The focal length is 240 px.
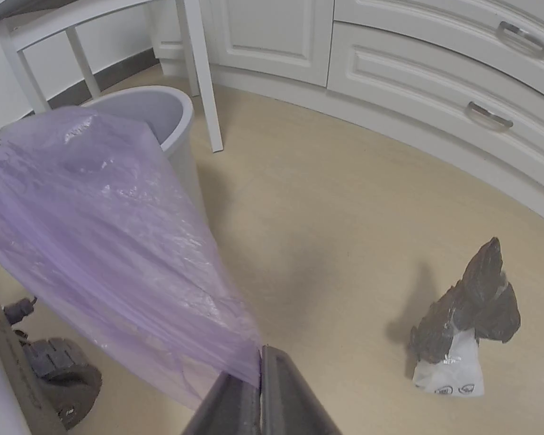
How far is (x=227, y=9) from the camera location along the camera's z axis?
589 mm

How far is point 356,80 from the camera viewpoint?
55.7 centimetres

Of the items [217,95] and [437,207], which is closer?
[437,207]

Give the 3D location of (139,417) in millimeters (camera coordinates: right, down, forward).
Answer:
(-170, 262, 236)

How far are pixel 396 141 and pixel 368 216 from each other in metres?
0.293

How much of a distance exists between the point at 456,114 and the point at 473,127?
49mm

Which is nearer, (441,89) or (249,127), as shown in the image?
(441,89)

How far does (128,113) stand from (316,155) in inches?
15.93

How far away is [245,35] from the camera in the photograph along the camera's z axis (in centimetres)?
63.0

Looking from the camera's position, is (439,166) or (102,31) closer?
(439,166)

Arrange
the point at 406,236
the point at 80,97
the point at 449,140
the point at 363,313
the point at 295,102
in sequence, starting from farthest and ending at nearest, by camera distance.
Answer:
the point at 80,97, the point at 295,102, the point at 449,140, the point at 406,236, the point at 363,313

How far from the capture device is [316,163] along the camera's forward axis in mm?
546

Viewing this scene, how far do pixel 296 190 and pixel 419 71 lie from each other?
389 millimetres

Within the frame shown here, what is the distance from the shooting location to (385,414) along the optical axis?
0.248 metres

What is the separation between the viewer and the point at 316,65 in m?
0.587

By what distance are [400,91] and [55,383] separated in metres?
0.792

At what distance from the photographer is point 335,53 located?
53.6 centimetres

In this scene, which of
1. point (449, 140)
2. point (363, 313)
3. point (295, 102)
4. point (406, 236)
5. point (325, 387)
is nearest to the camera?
point (325, 387)

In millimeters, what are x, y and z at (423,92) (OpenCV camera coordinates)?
(349, -285, 479)

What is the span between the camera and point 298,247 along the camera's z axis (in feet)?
1.346

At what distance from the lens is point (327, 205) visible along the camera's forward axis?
0.468 meters

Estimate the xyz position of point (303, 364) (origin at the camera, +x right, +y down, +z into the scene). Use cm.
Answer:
(4.4, 19.5, 29.5)

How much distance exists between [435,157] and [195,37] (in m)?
0.617
